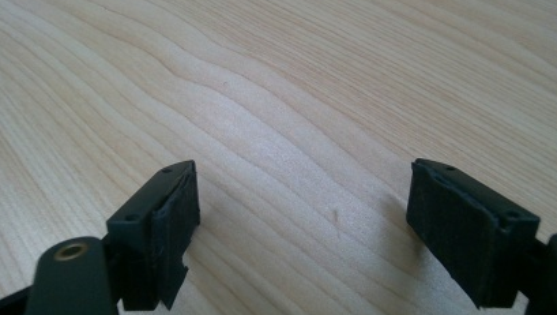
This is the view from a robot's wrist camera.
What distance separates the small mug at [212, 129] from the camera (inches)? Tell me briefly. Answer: I don't see the small mug anywhere in the frame.
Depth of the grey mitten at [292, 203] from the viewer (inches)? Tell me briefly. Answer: The camera can't see the grey mitten from here.
